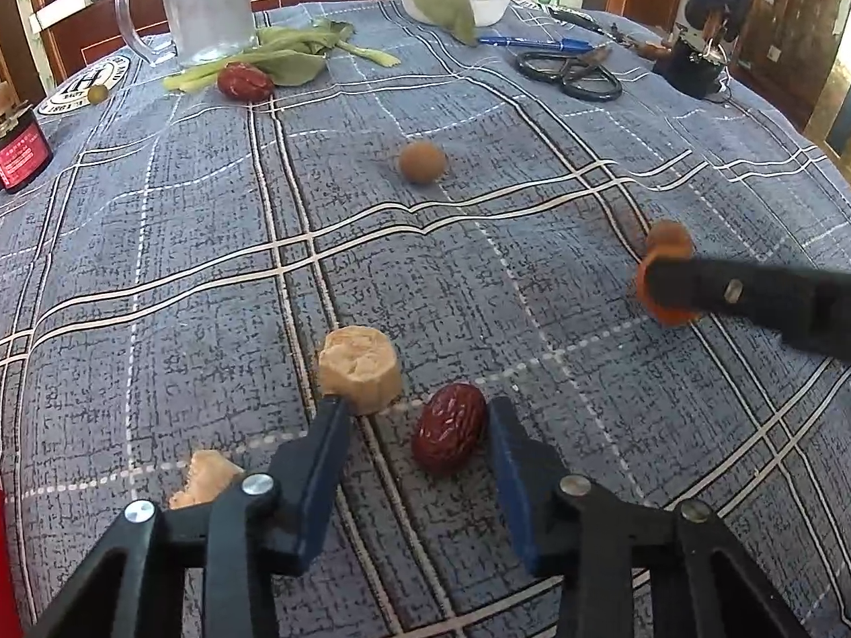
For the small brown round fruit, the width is 2.4 centimeters.
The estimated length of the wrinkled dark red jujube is 2.8 centimeters.
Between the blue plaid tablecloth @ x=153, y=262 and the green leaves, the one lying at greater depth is the green leaves.
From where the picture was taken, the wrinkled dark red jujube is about 11.0 centimeters away.
